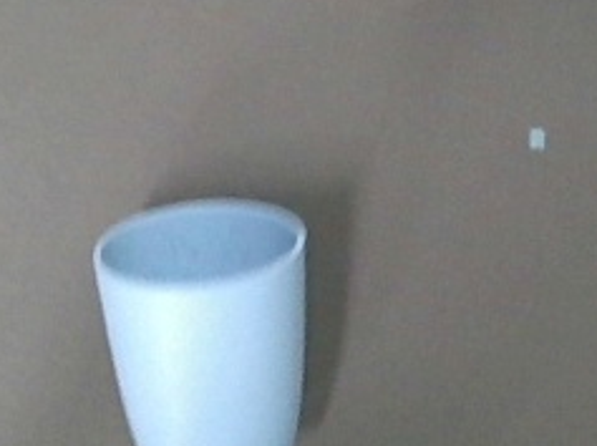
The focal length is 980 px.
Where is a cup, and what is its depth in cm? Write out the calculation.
Location: (207, 356)
Opposite edges: (112, 360), (303, 360)
Span in pixels = 303 − 112 = 191 px
Physical span ≈ 7.2 cm
Depth = focal length × physical span ÷ span in pixels = 980 × 7.2 ÷ 191 = 36.9 cm
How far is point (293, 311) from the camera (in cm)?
36.2
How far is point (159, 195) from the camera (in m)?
0.40
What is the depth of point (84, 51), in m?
0.39
